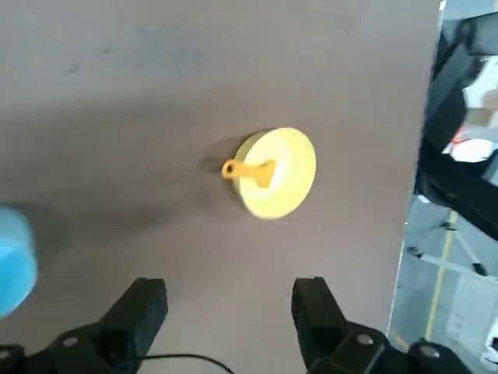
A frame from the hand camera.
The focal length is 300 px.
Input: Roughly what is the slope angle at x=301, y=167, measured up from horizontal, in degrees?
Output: around 72°
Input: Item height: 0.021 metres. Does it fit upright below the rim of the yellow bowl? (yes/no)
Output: yes
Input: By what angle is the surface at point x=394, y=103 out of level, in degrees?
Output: around 0°
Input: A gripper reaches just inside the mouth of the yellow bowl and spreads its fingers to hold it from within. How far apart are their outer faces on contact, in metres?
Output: around 0.112 metres
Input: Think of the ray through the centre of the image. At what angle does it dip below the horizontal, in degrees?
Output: around 54°
